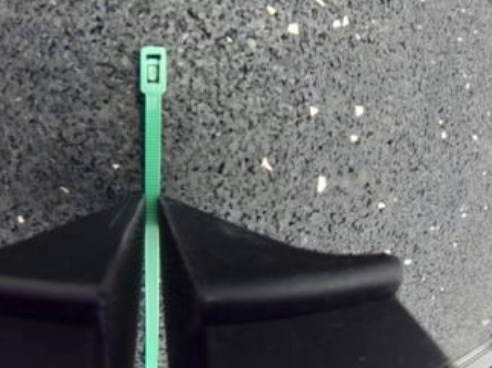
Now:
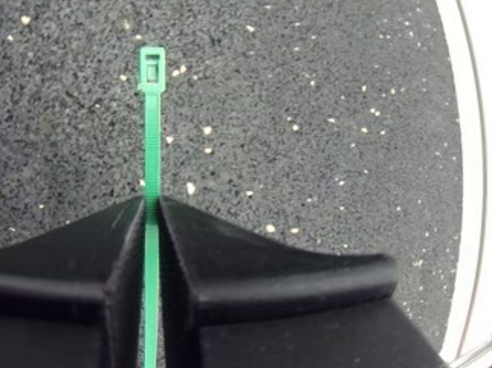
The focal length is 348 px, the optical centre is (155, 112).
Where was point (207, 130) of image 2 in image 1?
[358, 111]
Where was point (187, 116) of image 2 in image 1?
[340, 85]
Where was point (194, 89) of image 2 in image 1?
[355, 51]
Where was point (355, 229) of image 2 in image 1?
[456, 273]
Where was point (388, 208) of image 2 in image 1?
[488, 255]
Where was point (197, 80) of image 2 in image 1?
[360, 41]
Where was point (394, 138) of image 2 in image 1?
out of view
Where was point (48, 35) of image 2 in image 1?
out of view
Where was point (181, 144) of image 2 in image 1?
[325, 121]
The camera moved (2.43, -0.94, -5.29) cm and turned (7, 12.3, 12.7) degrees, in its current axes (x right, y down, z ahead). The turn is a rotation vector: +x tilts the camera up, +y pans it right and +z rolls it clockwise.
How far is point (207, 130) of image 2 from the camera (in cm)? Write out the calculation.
Match in image 1: (358, 111)
Lens distortion: too large to triangulate
Estimated depth ~ 18.8 cm
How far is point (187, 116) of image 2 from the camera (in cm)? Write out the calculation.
Match in image 1: (340, 85)
Lens distortion: too large to triangulate
Estimated depth ~ 18.6 cm
